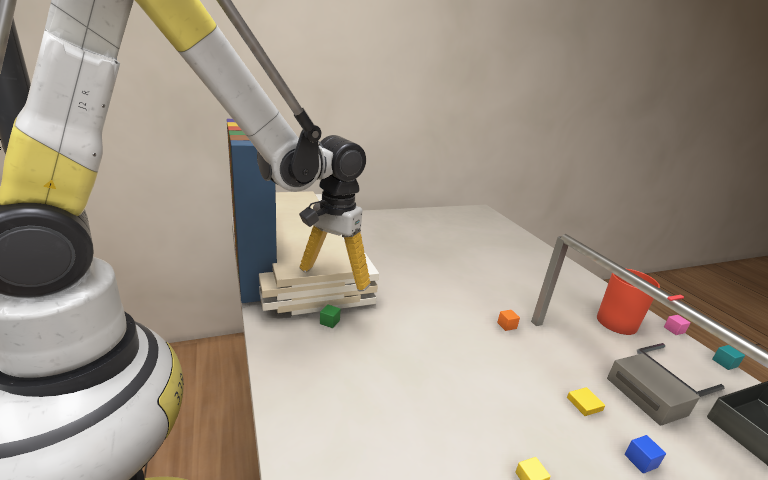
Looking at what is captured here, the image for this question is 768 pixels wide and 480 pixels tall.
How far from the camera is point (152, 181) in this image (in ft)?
5.014

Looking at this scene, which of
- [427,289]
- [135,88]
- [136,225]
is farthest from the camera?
[136,225]

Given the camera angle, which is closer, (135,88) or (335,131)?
(135,88)

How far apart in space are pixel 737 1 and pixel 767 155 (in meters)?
1.288

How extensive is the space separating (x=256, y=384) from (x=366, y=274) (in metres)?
0.286

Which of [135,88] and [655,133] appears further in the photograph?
[655,133]

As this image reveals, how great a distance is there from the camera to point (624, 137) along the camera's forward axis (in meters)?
2.300

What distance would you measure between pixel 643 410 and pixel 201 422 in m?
1.420

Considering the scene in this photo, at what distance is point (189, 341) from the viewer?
187.2 cm

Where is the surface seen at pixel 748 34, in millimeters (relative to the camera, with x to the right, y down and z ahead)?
(2062, -1162, 2293)

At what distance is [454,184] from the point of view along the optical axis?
2.025 meters

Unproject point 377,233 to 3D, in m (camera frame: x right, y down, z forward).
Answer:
(-0.022, -0.022, 1.354)

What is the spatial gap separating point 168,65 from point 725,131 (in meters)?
3.163

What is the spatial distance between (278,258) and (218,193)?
0.861 metres

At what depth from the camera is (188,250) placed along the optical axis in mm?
1693

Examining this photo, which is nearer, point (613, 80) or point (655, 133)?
point (613, 80)

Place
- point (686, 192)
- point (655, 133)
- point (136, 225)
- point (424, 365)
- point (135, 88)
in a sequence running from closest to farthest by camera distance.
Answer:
point (424, 365) → point (135, 88) → point (136, 225) → point (655, 133) → point (686, 192)

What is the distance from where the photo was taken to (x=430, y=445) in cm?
64.8

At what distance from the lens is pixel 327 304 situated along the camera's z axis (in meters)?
0.907

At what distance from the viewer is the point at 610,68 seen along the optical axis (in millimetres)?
2055

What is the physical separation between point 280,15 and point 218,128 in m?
0.465

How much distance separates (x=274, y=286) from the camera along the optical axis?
33.82 inches

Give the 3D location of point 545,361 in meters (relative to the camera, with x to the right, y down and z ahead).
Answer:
(0.342, 0.257, 0.858)
